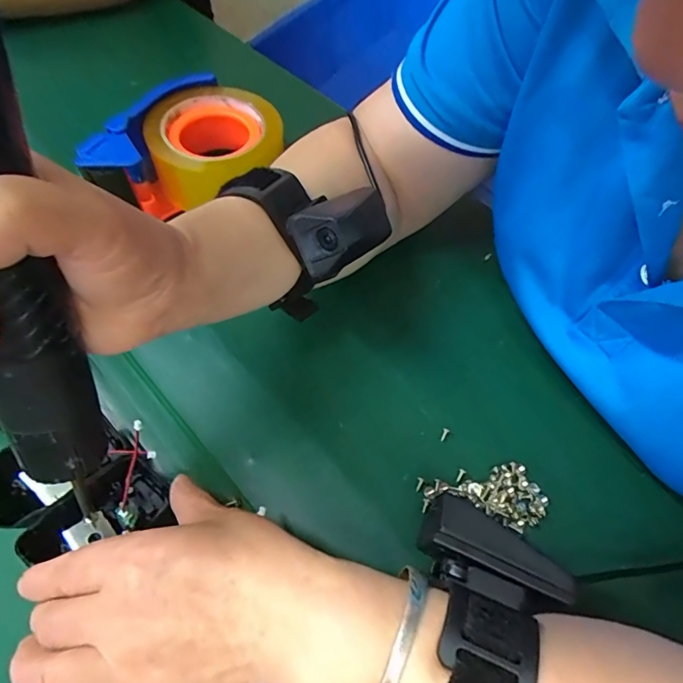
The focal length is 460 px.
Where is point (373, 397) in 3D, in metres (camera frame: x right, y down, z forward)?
(0.022, 0.038, 0.309)

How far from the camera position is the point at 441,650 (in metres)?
0.168

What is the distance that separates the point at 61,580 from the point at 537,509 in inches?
9.54

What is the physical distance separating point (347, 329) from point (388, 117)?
14.4 centimetres

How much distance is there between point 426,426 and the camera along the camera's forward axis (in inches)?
11.53

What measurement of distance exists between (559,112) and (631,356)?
13.4 cm

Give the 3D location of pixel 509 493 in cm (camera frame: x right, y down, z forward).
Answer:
(9.9, 8.9, 26.8)

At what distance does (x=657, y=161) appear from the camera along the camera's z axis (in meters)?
0.183

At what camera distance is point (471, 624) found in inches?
6.76

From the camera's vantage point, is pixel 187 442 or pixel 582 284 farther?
pixel 187 442

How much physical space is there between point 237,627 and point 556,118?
0.267 meters

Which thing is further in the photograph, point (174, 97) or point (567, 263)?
point (174, 97)

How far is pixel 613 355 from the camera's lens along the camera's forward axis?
261mm

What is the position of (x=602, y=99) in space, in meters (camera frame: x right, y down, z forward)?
(0.117, -0.109, 0.205)

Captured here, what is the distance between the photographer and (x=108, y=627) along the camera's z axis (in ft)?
0.585

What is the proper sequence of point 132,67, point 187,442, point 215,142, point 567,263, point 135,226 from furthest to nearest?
point 132,67 → point 215,142 → point 187,442 → point 567,263 → point 135,226

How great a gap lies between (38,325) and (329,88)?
1.092 metres

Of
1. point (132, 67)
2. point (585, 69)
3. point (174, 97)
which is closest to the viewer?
point (585, 69)

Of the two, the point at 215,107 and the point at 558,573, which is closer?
the point at 558,573

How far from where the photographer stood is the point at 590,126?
0.214 m

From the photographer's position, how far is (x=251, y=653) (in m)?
0.173

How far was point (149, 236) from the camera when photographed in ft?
0.564

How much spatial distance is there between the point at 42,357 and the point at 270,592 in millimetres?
122
